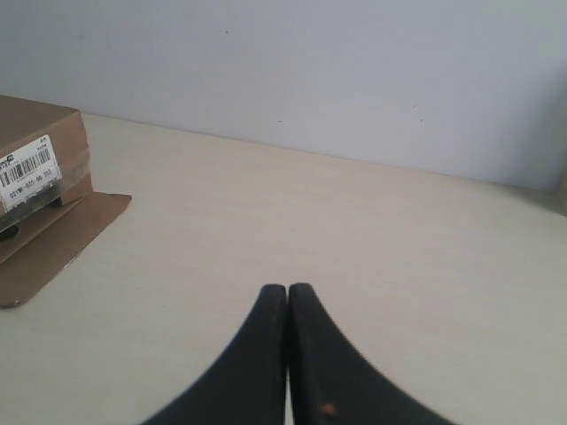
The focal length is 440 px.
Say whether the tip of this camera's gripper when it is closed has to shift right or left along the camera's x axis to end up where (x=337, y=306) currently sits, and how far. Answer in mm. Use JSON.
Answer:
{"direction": "right", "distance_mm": 49}

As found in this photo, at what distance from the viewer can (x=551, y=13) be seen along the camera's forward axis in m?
0.531

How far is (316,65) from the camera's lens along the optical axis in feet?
2.046

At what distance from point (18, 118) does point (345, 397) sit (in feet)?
1.544

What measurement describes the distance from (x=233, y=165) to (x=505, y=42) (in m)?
0.390

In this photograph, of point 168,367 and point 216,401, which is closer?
point 216,401

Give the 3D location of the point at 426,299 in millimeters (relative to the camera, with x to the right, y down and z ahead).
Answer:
(137, 99, 416)

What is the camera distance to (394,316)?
1.291ft

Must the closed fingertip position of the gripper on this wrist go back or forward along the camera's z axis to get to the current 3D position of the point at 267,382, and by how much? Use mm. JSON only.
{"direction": "back", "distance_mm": 48}

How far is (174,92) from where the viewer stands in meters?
0.692

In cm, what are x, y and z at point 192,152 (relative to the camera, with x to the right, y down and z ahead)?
(-13.3, -6.4, 64.9)

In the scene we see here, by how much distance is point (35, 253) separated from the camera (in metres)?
0.413

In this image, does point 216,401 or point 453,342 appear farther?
point 453,342

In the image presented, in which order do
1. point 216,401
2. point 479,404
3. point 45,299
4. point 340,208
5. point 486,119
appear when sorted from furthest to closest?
point 486,119
point 340,208
point 45,299
point 479,404
point 216,401

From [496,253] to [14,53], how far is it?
77.1 cm

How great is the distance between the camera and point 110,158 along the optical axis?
0.605m

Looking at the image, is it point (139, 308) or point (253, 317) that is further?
point (139, 308)

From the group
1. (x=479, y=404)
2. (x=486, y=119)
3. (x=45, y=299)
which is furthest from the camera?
(x=486, y=119)

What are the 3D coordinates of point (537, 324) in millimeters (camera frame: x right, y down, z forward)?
(233, 118, 402)

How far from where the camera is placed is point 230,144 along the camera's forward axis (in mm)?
690

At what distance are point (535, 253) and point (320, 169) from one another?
292mm

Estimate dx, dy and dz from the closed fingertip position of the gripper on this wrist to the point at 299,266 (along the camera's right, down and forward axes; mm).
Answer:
(16, 39, 322)

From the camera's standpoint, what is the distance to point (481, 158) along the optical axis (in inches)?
25.25

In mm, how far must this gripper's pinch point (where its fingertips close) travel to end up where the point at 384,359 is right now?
262

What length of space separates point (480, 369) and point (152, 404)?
0.251 m

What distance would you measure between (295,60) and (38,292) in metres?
0.436

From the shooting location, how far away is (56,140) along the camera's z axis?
44.1 cm
